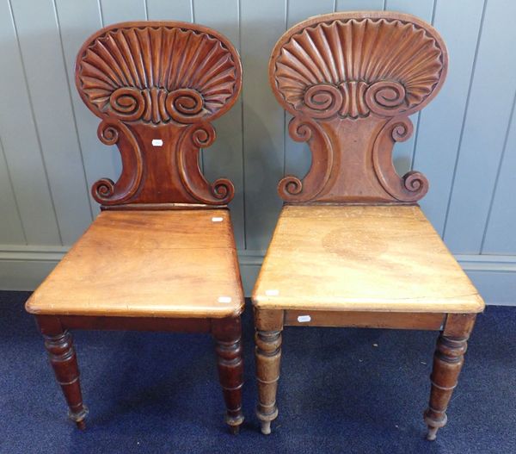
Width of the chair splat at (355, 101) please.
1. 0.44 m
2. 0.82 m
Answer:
1
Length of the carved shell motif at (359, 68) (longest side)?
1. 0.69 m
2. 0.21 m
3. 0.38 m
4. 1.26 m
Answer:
3
